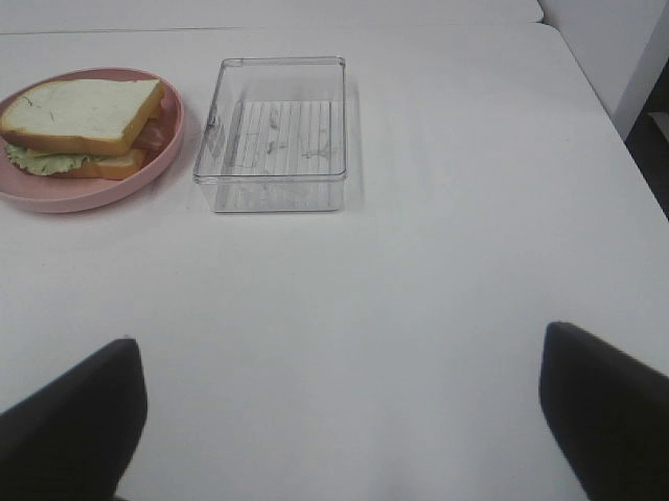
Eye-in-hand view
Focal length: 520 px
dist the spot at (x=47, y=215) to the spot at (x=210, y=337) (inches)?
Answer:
Somewhere around 8.3 in.
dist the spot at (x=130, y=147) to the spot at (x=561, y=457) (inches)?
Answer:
Somewhere around 17.3 in.
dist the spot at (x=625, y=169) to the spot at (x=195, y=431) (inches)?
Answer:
Somewhere around 17.4 in.
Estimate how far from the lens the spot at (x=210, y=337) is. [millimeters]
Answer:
Looks like 394 mm.
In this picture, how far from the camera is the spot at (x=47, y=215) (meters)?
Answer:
Depth: 0.479 m.
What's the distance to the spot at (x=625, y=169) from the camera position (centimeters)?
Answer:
Around 50.2 cm.
